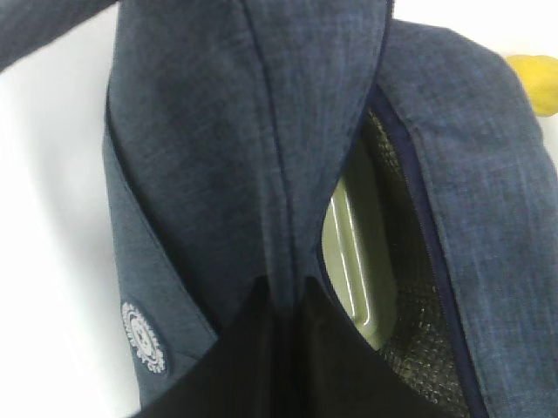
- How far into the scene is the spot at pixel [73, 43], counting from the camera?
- approx. 27.0 centimeters
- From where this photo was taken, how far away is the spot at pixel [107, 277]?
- approx. 28.6 centimeters
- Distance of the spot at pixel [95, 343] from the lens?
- approx. 28.6 centimeters
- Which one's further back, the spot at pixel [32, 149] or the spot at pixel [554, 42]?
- the spot at pixel [554, 42]
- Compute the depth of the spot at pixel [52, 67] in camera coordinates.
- approx. 26.7 centimeters
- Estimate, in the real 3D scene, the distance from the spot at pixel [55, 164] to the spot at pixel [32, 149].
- approx. 1.5 centimeters
